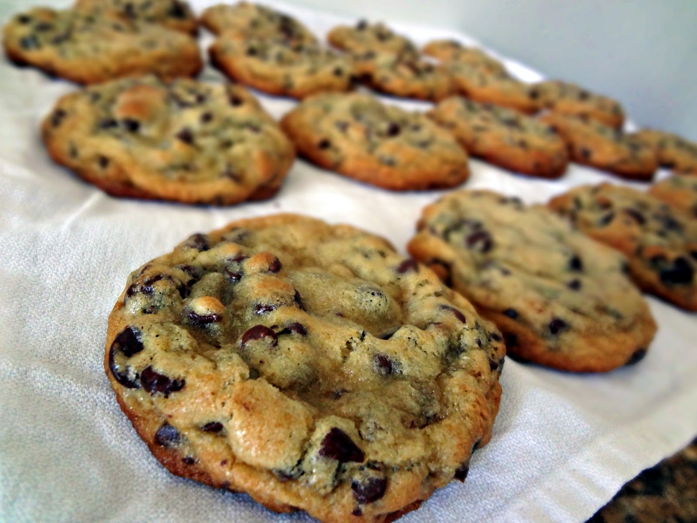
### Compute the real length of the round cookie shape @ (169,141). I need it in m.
0.085 meters

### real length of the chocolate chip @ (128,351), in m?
0.012 meters

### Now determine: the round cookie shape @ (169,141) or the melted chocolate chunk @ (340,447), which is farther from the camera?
the round cookie shape

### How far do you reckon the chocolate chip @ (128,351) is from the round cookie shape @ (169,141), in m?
0.111 meters

